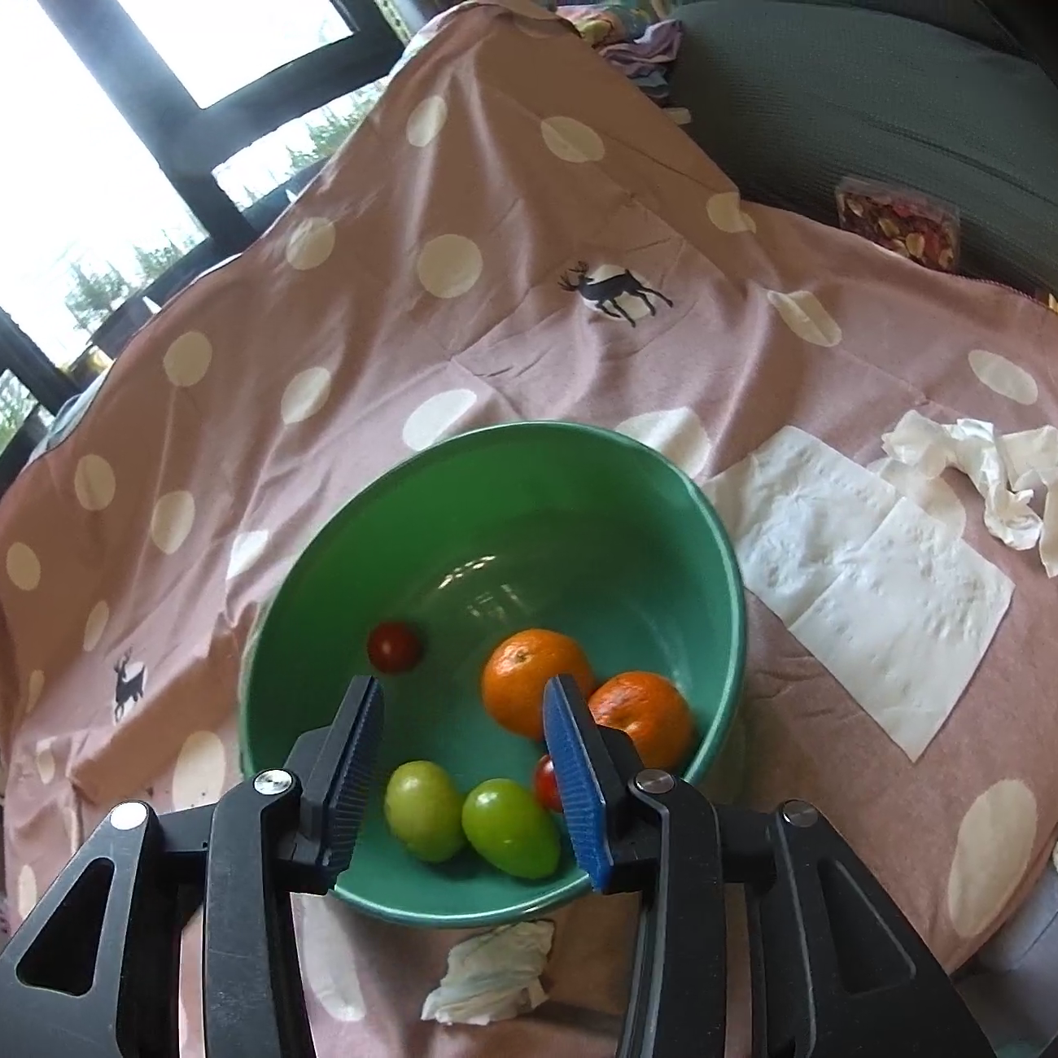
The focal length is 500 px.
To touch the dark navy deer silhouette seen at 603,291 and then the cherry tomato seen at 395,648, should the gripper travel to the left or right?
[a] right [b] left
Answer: [b] left
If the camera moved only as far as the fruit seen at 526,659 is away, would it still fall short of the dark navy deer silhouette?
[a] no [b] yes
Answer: [b] yes
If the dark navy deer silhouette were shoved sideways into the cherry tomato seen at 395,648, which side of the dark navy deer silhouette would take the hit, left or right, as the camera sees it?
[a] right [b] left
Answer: [b] left
